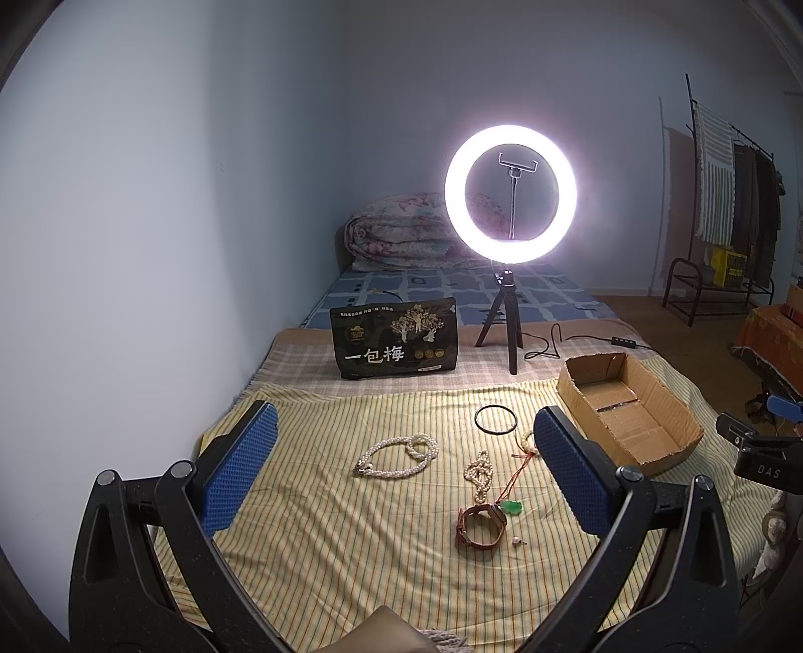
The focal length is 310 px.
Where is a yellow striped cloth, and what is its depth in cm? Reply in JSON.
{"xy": [326, 528], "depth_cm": 29.9}
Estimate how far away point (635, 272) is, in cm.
179.6
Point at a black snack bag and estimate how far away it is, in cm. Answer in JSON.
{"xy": [394, 338], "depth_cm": 58.3}
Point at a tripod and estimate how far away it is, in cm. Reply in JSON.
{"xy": [509, 308], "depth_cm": 59.5}
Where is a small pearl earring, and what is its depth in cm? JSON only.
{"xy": [517, 541], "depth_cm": 26.7}
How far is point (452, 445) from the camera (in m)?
0.429
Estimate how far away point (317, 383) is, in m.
0.583
